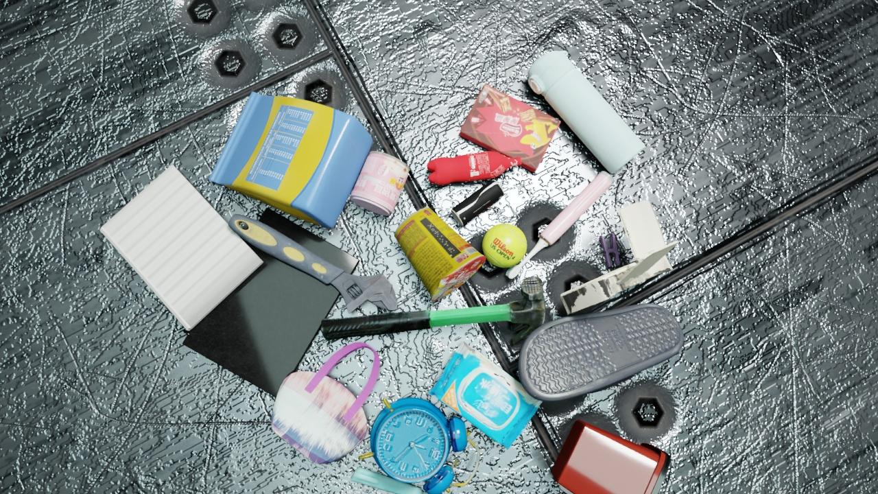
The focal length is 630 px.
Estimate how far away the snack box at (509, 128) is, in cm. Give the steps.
Opposite edges: (471, 108), (548, 146)
Real size across the view ~ 13.3 cm
Size in pixels = sqrt((548 - 471)**2 + (146 - 108)**2) = 86 px
Distance from the camera = focal length * real size / size in pixels = 630 * 13.3 / 86 = 97.4 cm
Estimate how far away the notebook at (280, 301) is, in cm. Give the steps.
Opposite edges: (310, 231), (229, 370)
Real size across the view ~ 23.6 cm
Size in pixels = sqrt((310 - 229)**2 + (370 - 231)**2) = 161 px
Distance from the camera = focal length * real size / size in pixels = 630 * 23.6 / 161 = 92.3 cm
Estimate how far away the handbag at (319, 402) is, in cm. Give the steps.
Opposite edges: (340, 348), (339, 459)
Real size across the view ~ 15.7 cm
Size in pixels = sqrt((340 - 339)**2 + (459 - 348)**2) = 111 px
Distance from the camera = focal length * real size / size in pixels = 630 * 15.7 / 111 = 89.1 cm
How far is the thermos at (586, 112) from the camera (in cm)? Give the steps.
Opposite edges: (538, 57), (628, 162)
Real size across the view ~ 21.1 cm
Size in pixels = sqrt((628 - 538)**2 + (162 - 57)**2) = 138 px
Distance from the camera = focal length * real size / size in pixels = 630 * 21.1 / 138 = 96.3 cm
